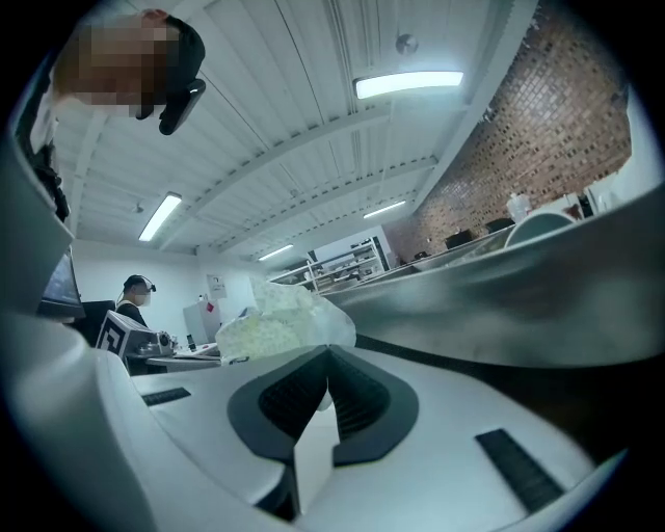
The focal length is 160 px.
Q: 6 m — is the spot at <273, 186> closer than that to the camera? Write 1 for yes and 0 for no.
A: 1
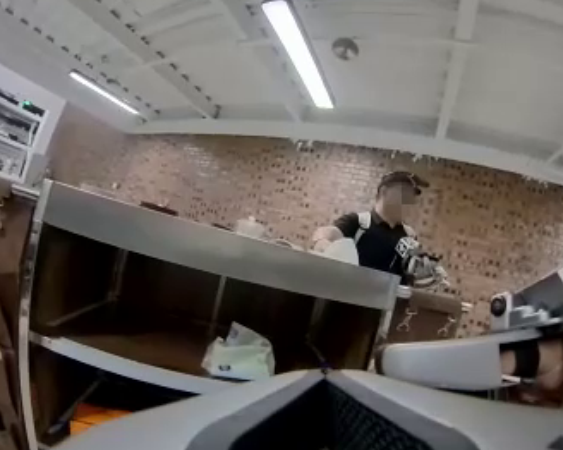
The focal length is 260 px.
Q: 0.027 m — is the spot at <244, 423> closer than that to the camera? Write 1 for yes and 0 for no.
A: 0
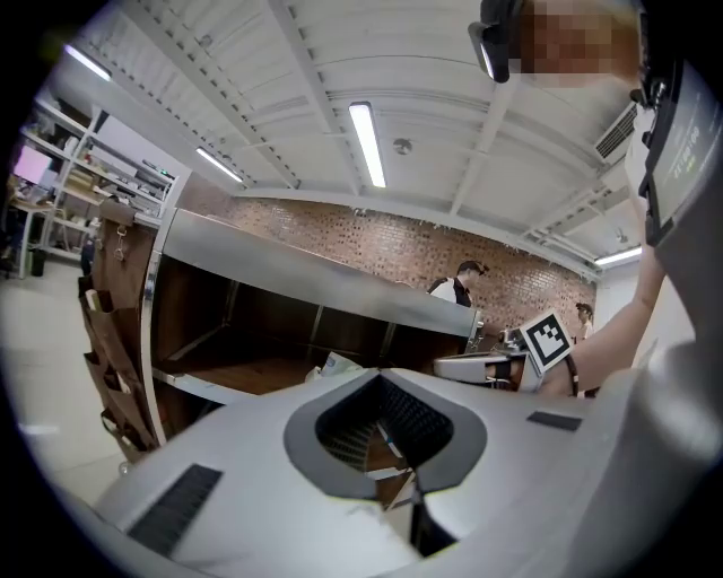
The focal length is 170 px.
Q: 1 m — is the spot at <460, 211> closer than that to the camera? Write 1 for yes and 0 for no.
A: 0
